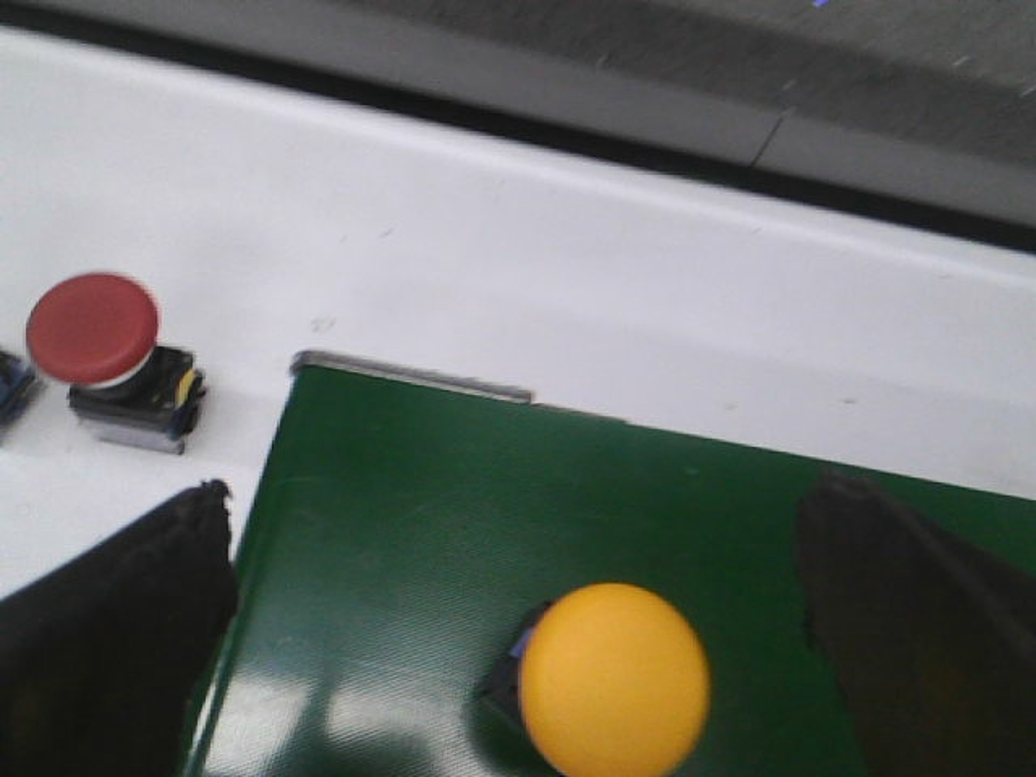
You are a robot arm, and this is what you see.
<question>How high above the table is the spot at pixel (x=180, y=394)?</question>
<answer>Roughly 0.027 m.</answer>
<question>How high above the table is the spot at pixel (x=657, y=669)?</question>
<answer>Roughly 0.155 m.</answer>
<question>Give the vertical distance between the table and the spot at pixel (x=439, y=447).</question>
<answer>Roughly 0.071 m.</answer>
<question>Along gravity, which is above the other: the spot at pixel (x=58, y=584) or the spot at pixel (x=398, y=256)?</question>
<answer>The spot at pixel (x=58, y=584).</answer>
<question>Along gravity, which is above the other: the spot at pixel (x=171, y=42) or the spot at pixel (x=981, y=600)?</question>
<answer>The spot at pixel (x=981, y=600).</answer>
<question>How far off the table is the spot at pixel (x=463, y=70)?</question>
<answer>Roughly 0.029 m.</answer>
